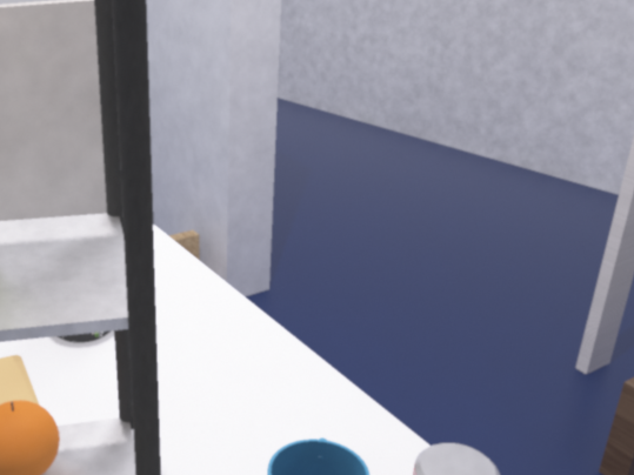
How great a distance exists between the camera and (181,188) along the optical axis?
9.496 ft

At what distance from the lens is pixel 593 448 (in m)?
2.250

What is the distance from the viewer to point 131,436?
80.2 cm

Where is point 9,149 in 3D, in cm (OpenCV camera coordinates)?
(-45.0, -12.9, 113.3)

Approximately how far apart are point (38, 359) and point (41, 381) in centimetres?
4.7

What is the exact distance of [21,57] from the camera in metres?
1.094

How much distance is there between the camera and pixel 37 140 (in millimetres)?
1154

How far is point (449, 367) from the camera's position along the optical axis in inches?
100.46

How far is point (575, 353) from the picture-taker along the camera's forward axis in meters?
2.679

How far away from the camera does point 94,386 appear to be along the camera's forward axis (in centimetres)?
88.8

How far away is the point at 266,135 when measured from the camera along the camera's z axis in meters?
2.636

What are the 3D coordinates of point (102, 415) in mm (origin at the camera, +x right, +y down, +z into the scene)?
(-231, 193, 843)

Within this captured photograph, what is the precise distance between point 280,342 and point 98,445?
285 mm

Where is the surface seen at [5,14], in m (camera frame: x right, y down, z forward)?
(-0.426, -0.305, 1.058)
